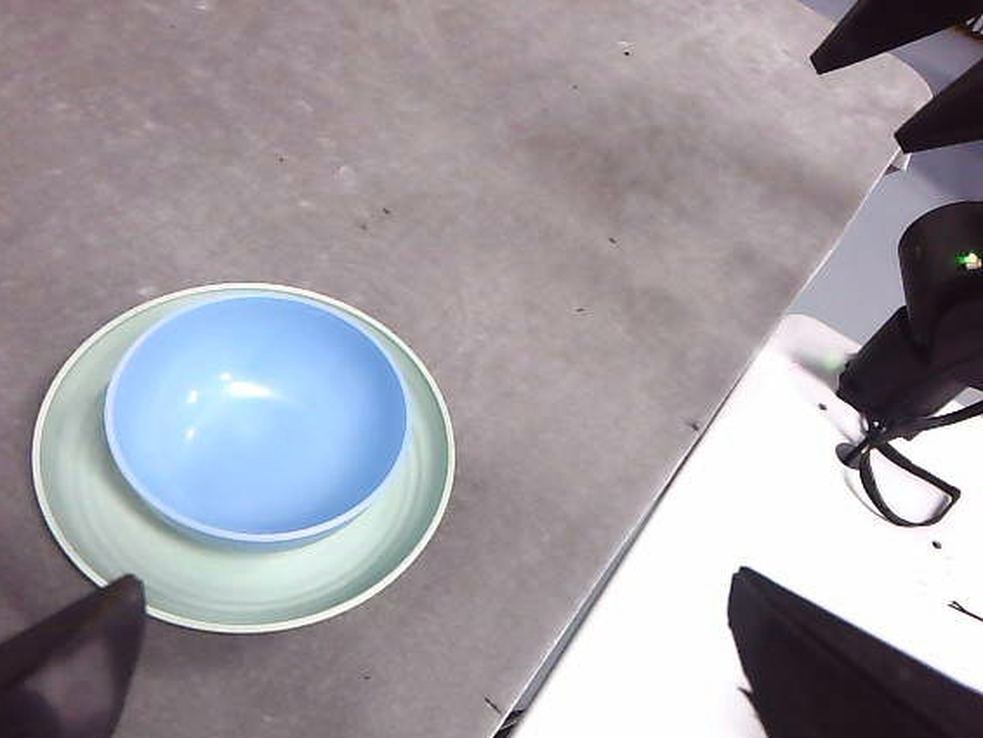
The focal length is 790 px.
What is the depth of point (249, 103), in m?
0.57
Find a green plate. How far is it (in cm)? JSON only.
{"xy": [202, 586], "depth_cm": 35.9}
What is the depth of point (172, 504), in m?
0.38
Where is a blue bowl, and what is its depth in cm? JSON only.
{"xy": [256, 412], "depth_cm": 41.8}
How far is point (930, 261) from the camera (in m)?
0.44
